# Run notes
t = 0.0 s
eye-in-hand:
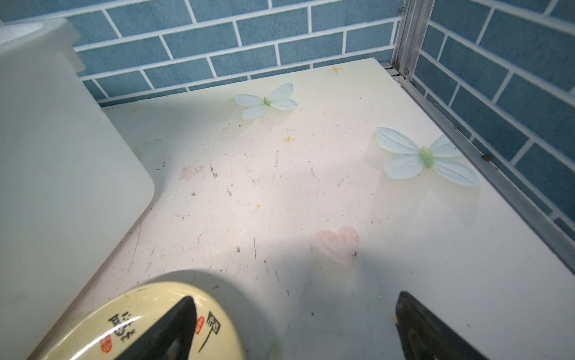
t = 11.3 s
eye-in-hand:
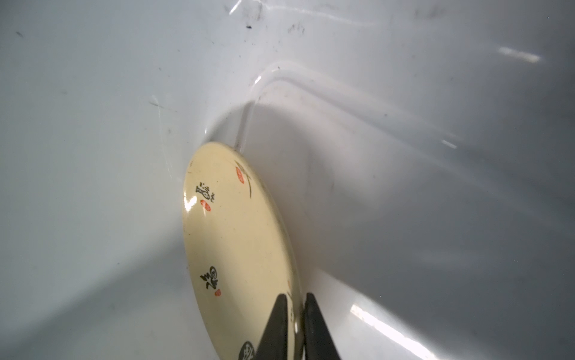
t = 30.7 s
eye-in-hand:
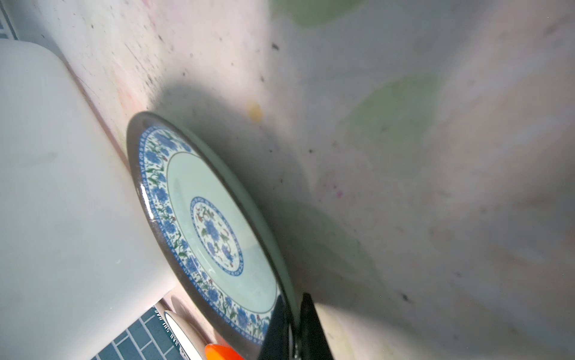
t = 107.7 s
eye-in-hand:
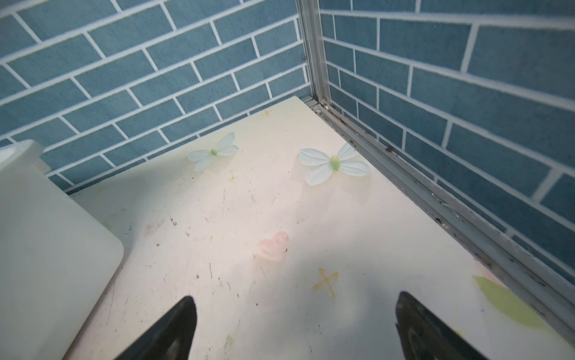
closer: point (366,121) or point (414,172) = point (414,172)
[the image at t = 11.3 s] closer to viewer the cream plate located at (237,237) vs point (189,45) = point (189,45)
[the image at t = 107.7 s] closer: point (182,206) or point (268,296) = point (268,296)
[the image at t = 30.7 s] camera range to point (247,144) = 8.2cm
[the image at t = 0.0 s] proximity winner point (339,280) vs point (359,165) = point (339,280)
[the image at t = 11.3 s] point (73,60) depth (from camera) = 8.5cm
